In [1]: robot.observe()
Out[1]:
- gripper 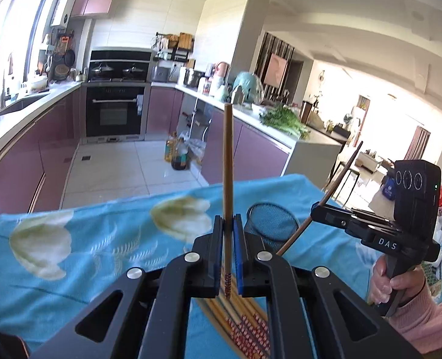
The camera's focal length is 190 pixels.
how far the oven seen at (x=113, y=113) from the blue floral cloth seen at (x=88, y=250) about 7.2 ft
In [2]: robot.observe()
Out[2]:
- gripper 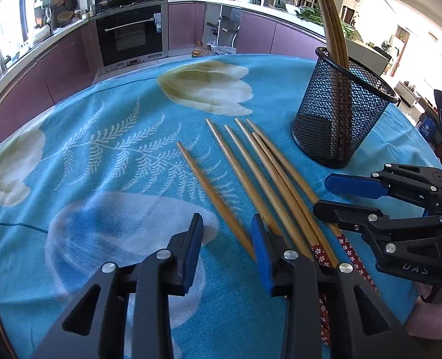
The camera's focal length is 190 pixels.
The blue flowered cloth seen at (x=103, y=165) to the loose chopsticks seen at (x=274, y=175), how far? about 0.5 ft
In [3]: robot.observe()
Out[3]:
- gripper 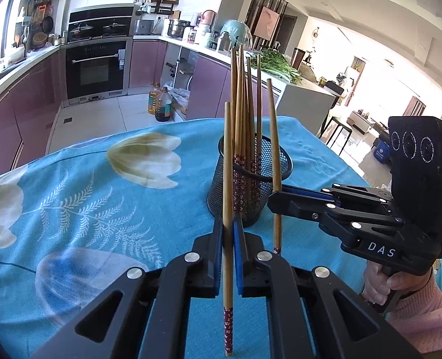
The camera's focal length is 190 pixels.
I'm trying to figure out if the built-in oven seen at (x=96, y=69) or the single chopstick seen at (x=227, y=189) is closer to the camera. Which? the single chopstick
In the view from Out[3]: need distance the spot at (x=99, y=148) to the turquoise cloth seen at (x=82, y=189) about 0.3 ft
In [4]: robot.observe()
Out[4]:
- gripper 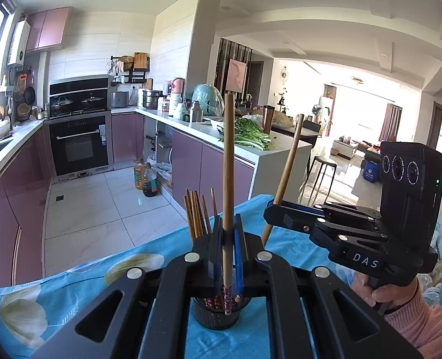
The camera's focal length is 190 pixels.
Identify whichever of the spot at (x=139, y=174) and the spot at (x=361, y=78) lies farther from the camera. the spot at (x=361, y=78)
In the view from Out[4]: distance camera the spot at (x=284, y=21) about 5.5 ft
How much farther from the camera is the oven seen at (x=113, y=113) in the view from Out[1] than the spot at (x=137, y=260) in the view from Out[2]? 5.9 ft
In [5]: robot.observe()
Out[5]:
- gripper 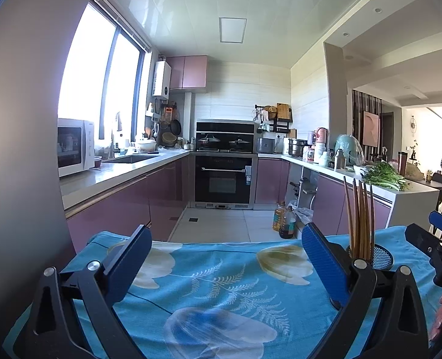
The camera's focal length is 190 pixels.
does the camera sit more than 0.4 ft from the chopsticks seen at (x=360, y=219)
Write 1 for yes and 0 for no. 1
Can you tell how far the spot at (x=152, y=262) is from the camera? about 1.1 ft
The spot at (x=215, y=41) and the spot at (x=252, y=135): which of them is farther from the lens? the spot at (x=252, y=135)
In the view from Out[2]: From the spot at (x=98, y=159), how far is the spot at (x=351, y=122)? about 0.8 ft
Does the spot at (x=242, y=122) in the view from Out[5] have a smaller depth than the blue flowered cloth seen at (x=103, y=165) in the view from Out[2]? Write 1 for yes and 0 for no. 0
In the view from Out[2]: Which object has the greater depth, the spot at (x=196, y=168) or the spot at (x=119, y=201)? the spot at (x=196, y=168)
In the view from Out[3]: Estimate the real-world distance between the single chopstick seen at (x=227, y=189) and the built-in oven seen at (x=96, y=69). about 7.7 ft
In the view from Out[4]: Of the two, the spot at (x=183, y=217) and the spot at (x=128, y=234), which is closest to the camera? the spot at (x=128, y=234)
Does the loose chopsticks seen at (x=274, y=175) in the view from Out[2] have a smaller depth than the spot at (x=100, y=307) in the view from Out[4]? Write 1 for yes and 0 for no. 0
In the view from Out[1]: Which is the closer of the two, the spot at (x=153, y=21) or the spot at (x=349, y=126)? the spot at (x=153, y=21)
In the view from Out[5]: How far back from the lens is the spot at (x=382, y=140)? about 9.4 ft
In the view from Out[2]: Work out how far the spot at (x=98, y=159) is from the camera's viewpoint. about 0.5 ft
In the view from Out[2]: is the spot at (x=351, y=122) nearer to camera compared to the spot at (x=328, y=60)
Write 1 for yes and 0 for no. 0
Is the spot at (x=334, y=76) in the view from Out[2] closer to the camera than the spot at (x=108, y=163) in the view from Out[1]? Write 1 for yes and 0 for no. 1
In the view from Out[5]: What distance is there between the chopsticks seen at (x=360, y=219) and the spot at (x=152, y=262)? about 1.3 ft
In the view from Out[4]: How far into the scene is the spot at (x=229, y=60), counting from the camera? about 10.6 ft
